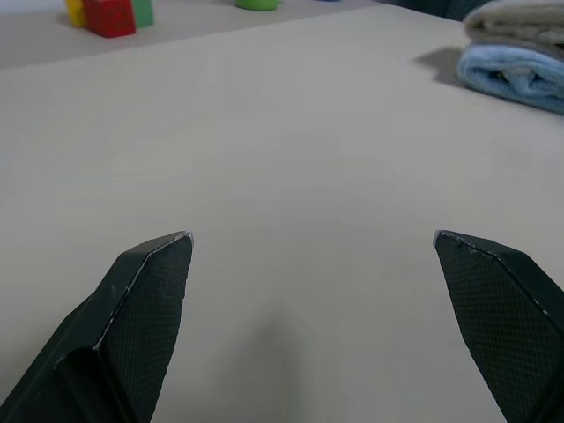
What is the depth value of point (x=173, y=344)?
8.4 cm.
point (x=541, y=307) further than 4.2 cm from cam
Yep.
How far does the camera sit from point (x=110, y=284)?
6.6 cm.
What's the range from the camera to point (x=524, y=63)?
33.5 cm.
